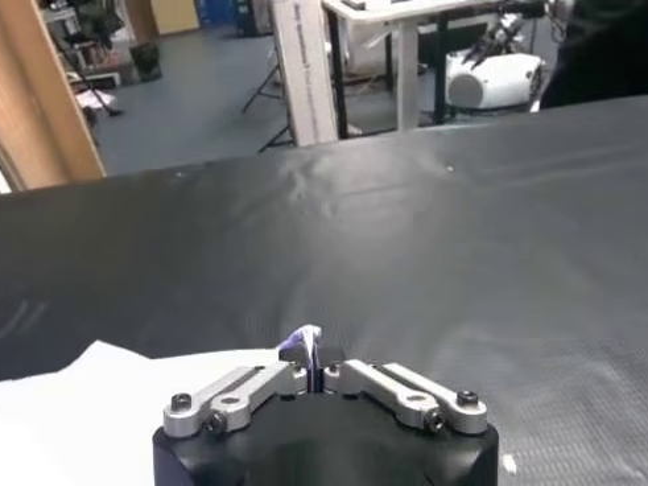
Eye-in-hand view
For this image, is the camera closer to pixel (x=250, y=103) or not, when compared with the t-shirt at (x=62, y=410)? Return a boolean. False
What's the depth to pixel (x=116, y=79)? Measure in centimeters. 448.5 cm
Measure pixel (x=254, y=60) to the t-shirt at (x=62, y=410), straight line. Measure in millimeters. 4902 mm
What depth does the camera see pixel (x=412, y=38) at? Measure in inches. 50.2 in
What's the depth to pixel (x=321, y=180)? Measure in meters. 0.436 m
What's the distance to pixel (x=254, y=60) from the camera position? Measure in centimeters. 464.3 cm
